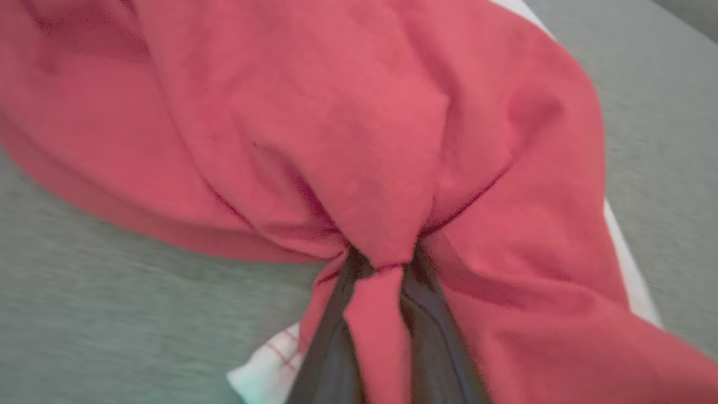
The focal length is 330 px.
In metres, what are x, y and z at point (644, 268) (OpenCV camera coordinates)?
(0.129, 0.030, 0.135)

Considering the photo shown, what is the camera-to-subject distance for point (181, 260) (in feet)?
0.331

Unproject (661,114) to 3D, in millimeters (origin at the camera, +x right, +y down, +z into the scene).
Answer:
(170, -50, 169)

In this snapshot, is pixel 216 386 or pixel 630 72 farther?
pixel 630 72

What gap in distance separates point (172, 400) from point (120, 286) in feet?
0.117

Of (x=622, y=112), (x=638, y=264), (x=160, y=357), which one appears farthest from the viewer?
(x=622, y=112)

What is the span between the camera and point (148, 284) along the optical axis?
98 millimetres

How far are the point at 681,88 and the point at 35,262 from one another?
0.317 m

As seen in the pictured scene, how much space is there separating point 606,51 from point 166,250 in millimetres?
229

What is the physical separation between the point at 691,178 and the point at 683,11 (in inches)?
13.05

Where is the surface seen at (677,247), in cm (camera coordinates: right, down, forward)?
(15.5, 2.2, 14.3)

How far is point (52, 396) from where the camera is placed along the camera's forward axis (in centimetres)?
8.6

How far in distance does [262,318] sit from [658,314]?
0.542 ft

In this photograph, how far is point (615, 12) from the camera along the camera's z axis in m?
0.192

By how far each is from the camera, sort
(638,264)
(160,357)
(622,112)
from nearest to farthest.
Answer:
(160,357), (638,264), (622,112)

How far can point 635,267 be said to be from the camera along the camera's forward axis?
13.4 centimetres

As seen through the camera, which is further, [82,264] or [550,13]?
[550,13]

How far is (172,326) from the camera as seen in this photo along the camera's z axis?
0.314 ft

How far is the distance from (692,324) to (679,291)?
0.053 ft

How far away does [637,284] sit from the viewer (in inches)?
5.15

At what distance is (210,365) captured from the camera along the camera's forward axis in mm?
95

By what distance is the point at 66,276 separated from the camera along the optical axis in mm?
95

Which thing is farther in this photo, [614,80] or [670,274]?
[614,80]
